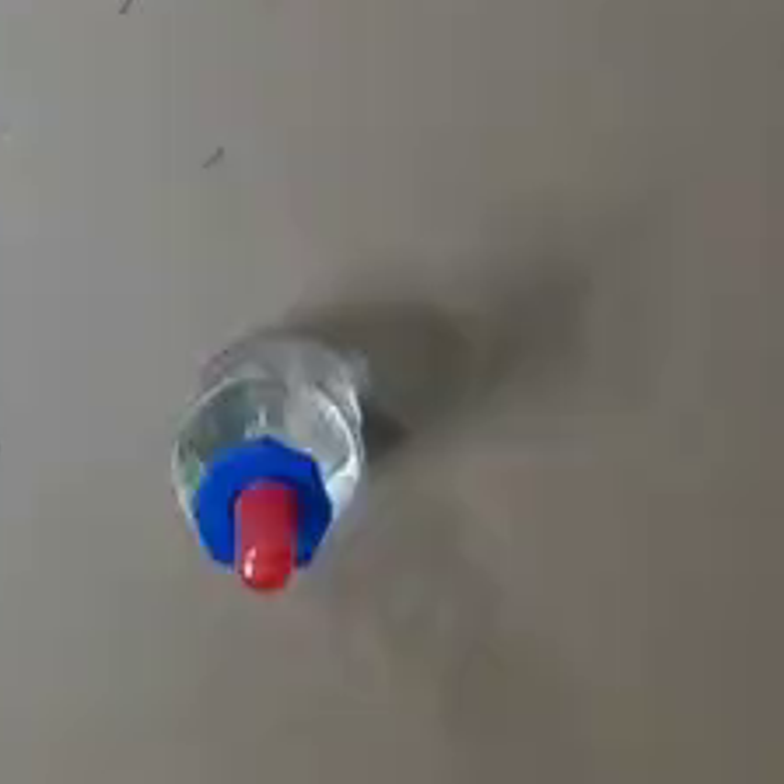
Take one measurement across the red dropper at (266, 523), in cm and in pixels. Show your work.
Actual size ≈ 2.8 cm
Endpoints: (266, 481), (266, 589)
Size in the image = 589 − 481 = 108 px
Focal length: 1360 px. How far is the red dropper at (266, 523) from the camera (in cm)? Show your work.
Distance from the camera = focal length × actual size ÷ size in the image = 1360 × 2.8 ÷ 108 = 35.3 cm
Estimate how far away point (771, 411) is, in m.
0.449
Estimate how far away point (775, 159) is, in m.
0.431
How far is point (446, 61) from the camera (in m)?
0.427
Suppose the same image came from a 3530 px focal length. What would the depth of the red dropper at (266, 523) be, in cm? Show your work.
Distance from the camera = focal length × actual size ÷ size in the image = 3530 × 2.8 ÷ 108 = 91.5 cm
